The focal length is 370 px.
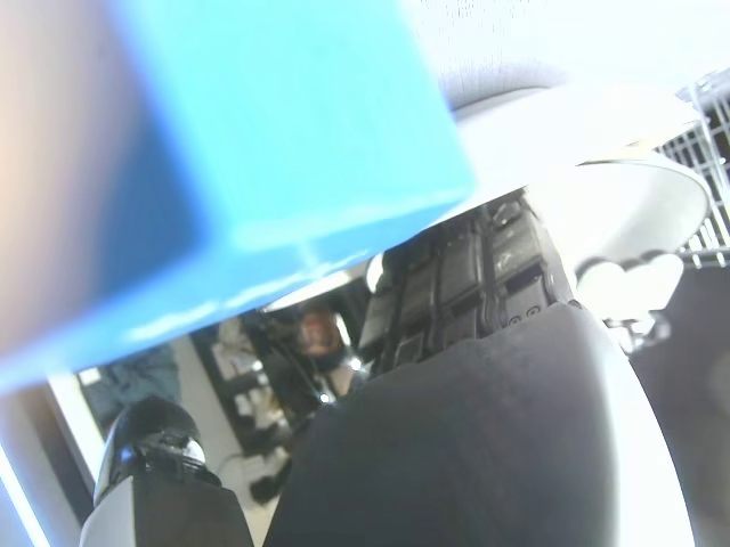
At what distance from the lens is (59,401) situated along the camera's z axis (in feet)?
1.342

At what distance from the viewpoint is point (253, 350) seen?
7.162 ft

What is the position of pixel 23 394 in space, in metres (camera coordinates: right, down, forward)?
(-0.381, 0.108, 0.379)

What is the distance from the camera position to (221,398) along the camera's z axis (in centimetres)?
215.3

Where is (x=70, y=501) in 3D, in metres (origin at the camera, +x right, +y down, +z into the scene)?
(-0.332, 0.219, 0.378)

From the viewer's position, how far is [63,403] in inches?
16.29

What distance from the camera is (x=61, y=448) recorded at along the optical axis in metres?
0.391

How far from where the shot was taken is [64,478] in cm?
38.2

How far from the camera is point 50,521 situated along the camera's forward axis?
35.7 centimetres

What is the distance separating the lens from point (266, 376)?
2178 millimetres

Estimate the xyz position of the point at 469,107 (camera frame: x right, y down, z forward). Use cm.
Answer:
(2.2, -5.2, 10.6)

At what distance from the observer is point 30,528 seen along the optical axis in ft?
1.115
